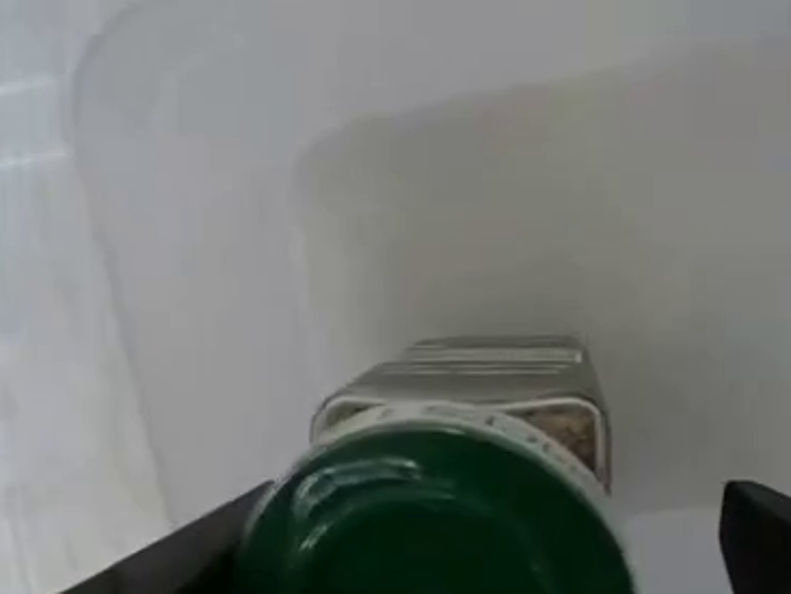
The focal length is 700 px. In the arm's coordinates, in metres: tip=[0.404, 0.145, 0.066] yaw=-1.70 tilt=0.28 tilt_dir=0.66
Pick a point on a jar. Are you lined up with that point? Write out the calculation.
Jar: at (446, 567)
Spot straight below the gripper: (516, 517)
Gap right in the image ~ -0.003 m
Gap up in the image ~ 0.008 m (measured in the arm's xy plane; from this camera angle, the point appears below the landing spot)
Image right, in the arm's axes = (cos(yaw), sin(yaw)) = (cos(-1.70), sin(-1.70)) = (-0.129, -0.992)
Image up, in the arm's axes = (-sin(yaw), cos(yaw)) = (0.992, -0.129)
Move = gap right * image right + gap up * image up = -0.003 * (-0.129, -0.992) + 0.008 * (0.992, -0.129) = (0.008, 0.002) m
Goal = tip + move = (0.404, 0.145) + (0.008, 0.002) = (0.412, 0.147) m
Length of the move = sqrt(0.008**2 + 0.002**2) = 0.008 m
Lined up (within 0.02 m)? 0.008 < 0.02, so yes
